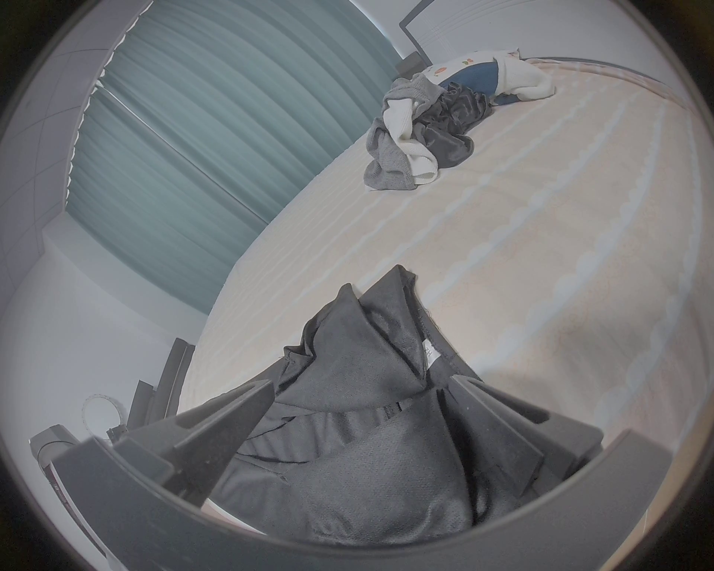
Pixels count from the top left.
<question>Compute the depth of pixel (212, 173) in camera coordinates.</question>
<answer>123.1 centimeters</answer>
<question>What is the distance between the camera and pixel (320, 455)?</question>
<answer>13.9 centimeters</answer>
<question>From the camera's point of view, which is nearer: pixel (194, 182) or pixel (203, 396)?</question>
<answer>pixel (203, 396)</answer>
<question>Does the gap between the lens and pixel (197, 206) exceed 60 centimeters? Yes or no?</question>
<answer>yes</answer>
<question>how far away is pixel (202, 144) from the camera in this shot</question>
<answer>105.4 centimeters</answer>
